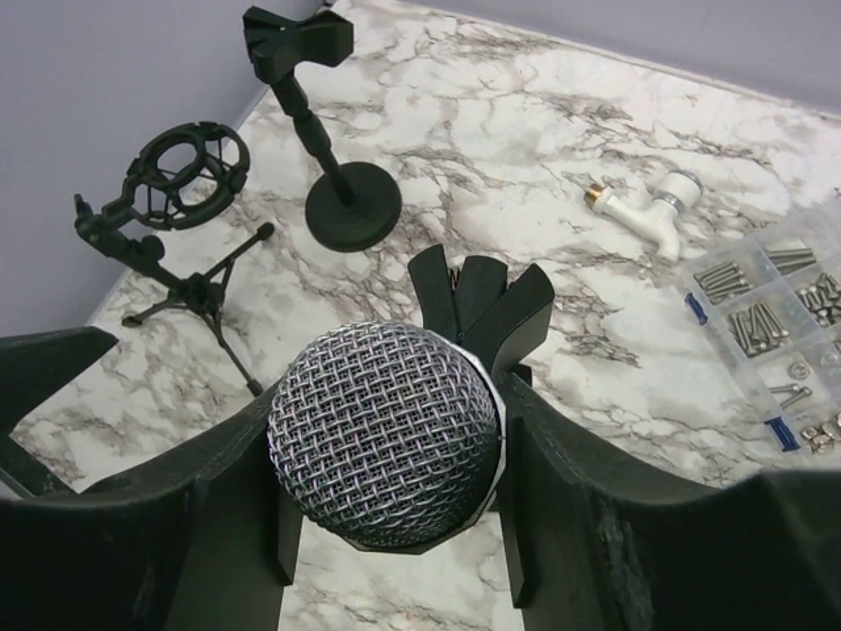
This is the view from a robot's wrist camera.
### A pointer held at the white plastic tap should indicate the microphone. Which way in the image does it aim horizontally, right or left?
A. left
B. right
A

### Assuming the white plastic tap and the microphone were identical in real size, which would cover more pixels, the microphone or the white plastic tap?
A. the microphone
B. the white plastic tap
A

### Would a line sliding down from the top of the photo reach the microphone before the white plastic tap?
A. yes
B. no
B

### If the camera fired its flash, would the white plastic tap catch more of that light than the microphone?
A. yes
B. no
B

